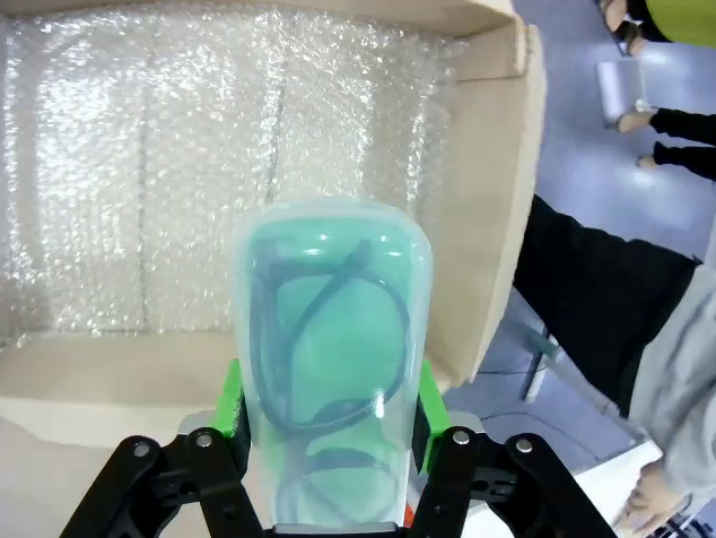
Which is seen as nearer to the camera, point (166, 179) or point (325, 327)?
point (325, 327)

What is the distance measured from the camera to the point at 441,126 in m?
0.296

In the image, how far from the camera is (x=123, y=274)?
272mm

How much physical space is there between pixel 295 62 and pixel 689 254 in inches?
113.44

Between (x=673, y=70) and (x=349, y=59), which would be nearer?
(x=349, y=59)

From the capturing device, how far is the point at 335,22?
0.857ft

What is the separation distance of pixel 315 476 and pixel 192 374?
0.164 m

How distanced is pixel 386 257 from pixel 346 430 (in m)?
0.055

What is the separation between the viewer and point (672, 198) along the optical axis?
1.824 m

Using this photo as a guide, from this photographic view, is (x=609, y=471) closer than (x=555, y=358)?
Yes

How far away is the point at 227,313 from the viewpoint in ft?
1.014

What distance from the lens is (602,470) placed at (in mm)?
689

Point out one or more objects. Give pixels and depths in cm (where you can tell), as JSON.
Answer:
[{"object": "bubble wrap", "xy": [123, 167], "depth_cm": 24.9}, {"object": "mint-green glasses case", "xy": [331, 327]}]

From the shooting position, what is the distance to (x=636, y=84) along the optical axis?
1.443 meters

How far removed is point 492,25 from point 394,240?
0.696ft

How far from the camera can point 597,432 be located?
205.3 cm

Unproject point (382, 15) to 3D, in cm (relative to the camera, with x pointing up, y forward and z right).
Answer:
(17.8, 24.9, 1.7)

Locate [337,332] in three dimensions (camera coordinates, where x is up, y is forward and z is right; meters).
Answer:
(-0.018, 0.113, -0.006)
